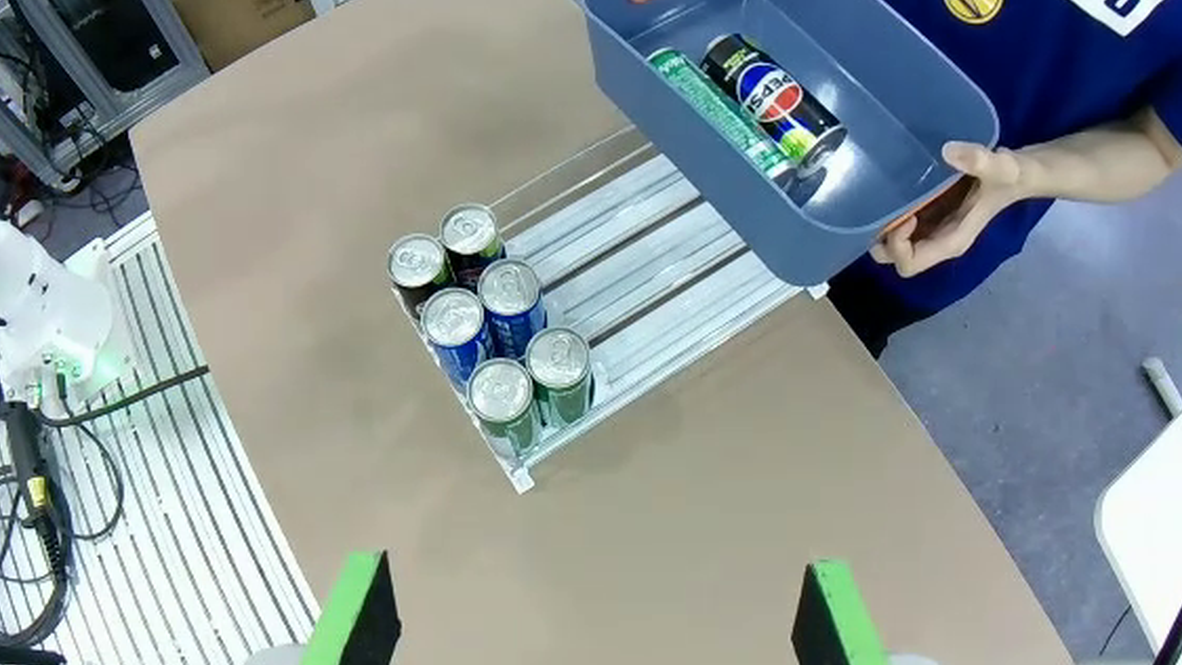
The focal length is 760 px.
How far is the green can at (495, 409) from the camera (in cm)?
59.3
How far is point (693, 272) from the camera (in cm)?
77.0
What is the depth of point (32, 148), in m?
1.64
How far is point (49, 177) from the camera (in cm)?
173.9
